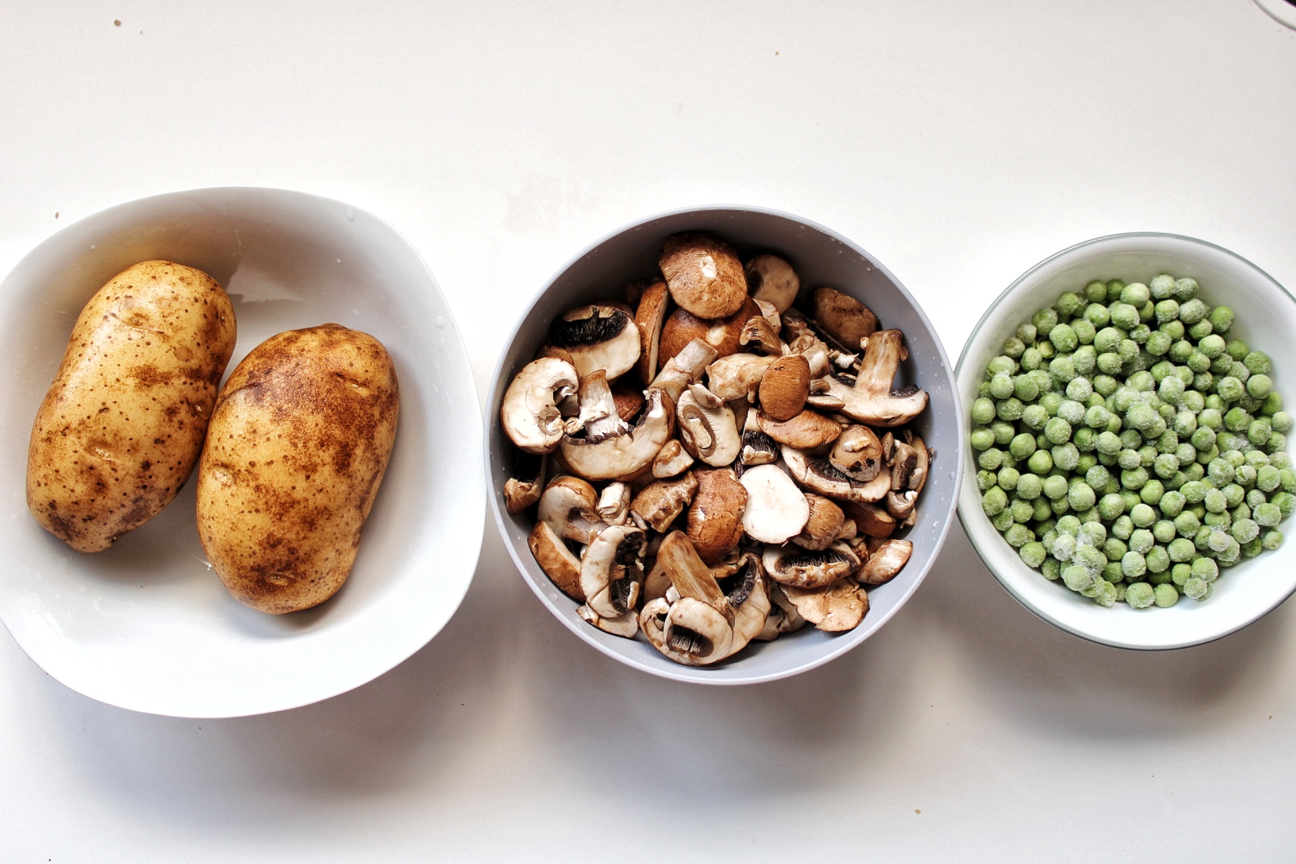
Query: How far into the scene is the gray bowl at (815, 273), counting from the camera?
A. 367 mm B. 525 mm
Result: A
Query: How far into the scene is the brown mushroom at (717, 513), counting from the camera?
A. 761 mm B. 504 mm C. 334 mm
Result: C
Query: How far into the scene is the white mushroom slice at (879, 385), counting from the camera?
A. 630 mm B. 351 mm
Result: B
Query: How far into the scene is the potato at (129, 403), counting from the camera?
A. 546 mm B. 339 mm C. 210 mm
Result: B
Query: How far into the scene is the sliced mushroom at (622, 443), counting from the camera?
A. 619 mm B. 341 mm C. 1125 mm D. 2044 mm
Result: B
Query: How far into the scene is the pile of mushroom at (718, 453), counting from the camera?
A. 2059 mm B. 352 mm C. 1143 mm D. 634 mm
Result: B
